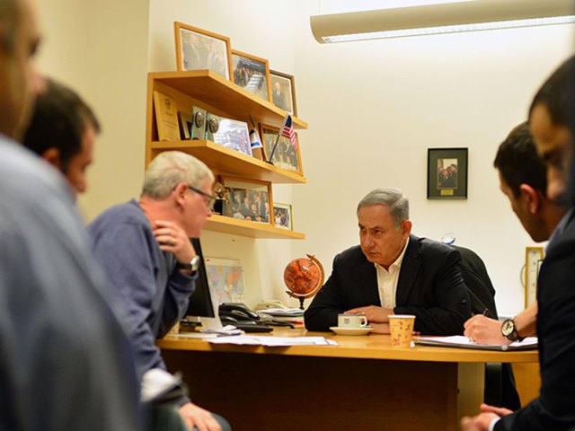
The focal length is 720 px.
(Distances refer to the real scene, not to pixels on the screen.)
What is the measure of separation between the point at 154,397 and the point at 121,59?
2.55m

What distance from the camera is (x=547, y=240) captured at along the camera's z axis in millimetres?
1584

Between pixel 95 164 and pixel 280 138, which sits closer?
pixel 95 164

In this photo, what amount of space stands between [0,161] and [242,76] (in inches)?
140

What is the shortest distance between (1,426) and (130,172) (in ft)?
9.12

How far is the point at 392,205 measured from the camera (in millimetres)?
3305

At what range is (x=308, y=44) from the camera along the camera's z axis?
214 inches

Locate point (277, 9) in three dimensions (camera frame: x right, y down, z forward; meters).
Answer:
(-0.07, -1.48, 5.17)

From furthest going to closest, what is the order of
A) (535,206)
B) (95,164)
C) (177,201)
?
(95,164)
(177,201)
(535,206)

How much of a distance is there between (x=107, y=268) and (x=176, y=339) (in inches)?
24.6

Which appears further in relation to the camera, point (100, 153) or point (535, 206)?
point (100, 153)

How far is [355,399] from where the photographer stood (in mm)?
2689

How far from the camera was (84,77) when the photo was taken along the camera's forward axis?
326cm

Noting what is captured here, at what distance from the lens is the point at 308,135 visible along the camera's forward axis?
537cm

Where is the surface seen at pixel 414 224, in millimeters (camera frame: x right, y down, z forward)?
(905, 61, 5129)

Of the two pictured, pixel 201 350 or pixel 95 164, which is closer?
pixel 201 350

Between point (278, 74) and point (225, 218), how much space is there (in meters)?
1.35

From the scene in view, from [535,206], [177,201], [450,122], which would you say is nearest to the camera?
[535,206]

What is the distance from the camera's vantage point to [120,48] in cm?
329

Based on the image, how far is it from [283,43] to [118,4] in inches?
83.9

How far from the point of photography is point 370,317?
10.2ft

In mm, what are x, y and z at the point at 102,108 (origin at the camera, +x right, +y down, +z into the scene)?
(-840, -488, 3277)

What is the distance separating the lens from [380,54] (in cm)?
530
